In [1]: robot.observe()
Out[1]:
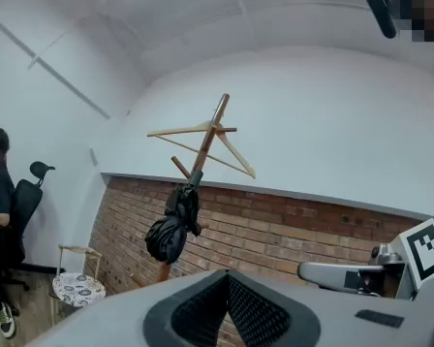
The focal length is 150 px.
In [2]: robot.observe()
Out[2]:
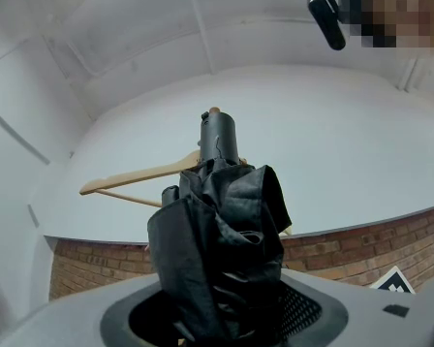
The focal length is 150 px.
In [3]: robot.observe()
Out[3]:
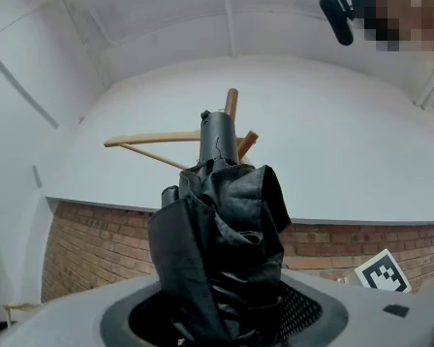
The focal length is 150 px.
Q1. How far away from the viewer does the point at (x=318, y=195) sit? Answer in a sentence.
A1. The camera depth at the point at (x=318, y=195) is 20 inches.

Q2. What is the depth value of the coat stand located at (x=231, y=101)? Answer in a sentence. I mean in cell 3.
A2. The range from the camera to the coat stand located at (x=231, y=101) is 15 inches.

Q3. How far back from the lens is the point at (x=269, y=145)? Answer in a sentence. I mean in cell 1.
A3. Measured from the camera, the point at (x=269, y=145) is 31 inches away.

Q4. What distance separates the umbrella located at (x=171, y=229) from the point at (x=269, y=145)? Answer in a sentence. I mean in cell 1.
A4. From the umbrella located at (x=171, y=229) to the point at (x=269, y=145) it is 27 inches.

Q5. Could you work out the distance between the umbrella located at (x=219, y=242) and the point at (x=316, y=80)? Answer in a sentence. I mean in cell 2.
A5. The direct distance between the umbrella located at (x=219, y=242) and the point at (x=316, y=80) works out to 61 inches.

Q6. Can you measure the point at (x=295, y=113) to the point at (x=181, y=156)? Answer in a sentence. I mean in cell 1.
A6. The distance from the point at (x=295, y=113) to the point at (x=181, y=156) is 31 inches.

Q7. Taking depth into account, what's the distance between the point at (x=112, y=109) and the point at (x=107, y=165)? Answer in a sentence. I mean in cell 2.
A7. From the point at (x=112, y=109) to the point at (x=107, y=165) it is 49 inches.

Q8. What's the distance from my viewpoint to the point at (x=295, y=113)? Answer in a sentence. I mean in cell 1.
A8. The distance from the camera to the point at (x=295, y=113) comes out to 32 inches.

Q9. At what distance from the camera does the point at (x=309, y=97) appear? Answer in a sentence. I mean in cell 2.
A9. The point at (x=309, y=97) is at a depth of 35 inches.

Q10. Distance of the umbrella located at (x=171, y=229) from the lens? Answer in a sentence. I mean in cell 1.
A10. From the lens, the umbrella located at (x=171, y=229) is about 12 inches away.

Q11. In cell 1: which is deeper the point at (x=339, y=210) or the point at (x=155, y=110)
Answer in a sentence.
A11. Between the point at (x=155, y=110) and the point at (x=339, y=210), the one that lies farther from the camera is the point at (x=155, y=110).

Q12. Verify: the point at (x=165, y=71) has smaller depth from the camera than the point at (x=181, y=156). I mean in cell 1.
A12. Nope.

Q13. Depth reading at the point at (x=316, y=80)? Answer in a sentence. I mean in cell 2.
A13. In camera coordinates, the point at (x=316, y=80) has a depth of 41 inches.

